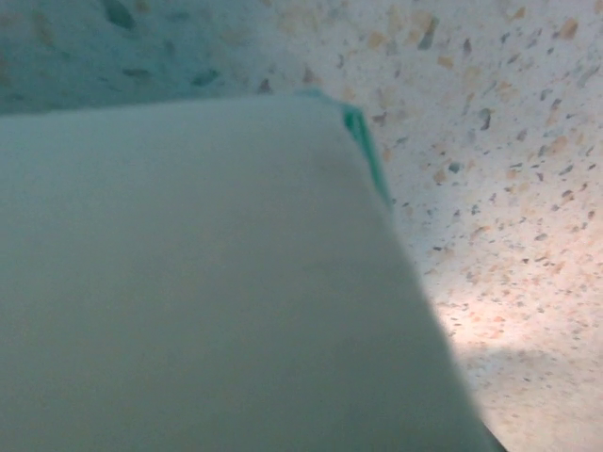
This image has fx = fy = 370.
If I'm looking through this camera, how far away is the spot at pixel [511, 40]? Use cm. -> Estimated at 6.3 cm.
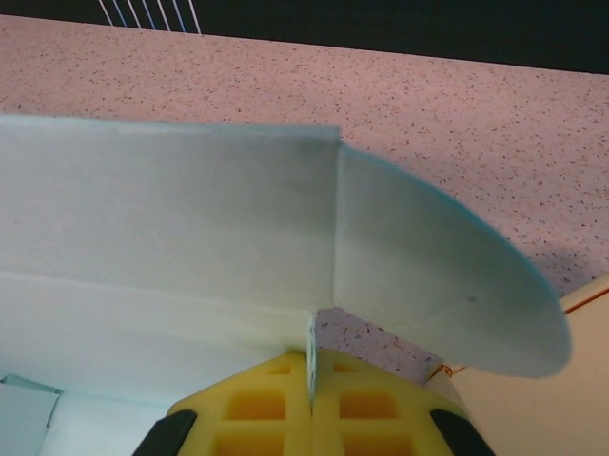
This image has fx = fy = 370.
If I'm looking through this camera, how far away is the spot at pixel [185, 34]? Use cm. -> Estimated at 39.2 cm.
